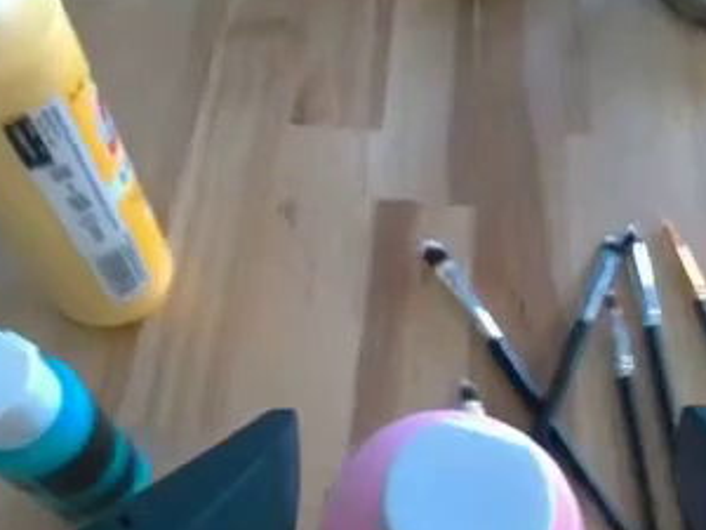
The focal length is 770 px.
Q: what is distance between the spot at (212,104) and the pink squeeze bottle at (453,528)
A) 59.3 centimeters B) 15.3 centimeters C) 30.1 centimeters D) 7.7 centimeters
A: C
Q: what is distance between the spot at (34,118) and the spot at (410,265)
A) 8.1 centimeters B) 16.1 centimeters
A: B
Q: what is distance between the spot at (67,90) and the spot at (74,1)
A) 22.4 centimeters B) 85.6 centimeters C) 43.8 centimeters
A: A
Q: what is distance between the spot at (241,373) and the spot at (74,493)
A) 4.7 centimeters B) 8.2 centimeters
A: B
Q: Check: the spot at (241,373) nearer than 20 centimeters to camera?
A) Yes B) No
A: B
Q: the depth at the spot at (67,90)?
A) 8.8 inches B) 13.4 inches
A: A
